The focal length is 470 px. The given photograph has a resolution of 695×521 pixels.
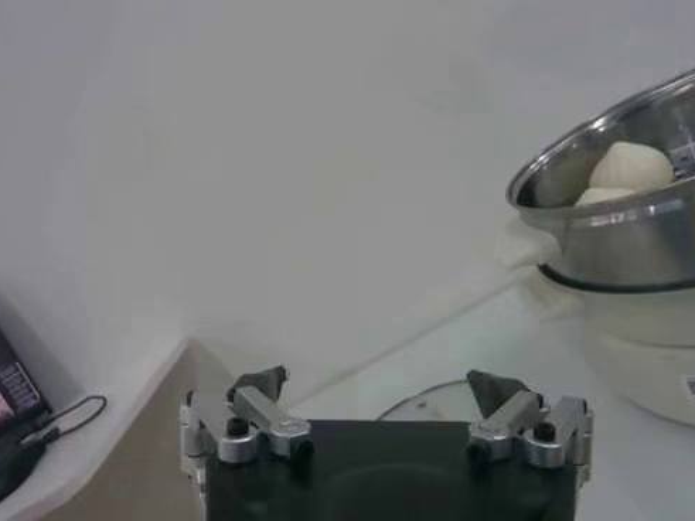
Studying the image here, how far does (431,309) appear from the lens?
2.493 ft

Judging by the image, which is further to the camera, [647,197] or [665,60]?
[665,60]

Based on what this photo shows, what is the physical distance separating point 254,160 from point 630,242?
530mm

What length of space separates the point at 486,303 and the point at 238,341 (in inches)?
16.15

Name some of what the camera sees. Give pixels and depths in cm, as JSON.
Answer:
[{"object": "baozi", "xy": [627, 163], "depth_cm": 44.7}, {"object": "steamer", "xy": [670, 213], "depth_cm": 28.9}]

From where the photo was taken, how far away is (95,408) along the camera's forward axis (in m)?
0.657

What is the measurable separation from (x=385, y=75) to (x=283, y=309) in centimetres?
39.1

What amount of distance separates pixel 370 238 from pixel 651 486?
47.5 cm

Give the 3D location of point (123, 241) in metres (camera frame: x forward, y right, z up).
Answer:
(0.738, -0.351, 0.030)

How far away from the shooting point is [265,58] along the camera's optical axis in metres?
0.663

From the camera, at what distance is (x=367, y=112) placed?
26.77 inches

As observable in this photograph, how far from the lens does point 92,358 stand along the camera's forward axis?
2.594ft

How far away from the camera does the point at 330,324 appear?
0.769 meters

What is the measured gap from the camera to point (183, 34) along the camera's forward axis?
657mm

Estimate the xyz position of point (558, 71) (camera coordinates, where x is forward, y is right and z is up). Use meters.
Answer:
(0.658, 0.303, 0.271)

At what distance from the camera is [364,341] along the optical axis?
777 millimetres

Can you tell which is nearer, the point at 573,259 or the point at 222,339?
the point at 573,259

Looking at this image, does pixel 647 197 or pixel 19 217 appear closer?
pixel 647 197
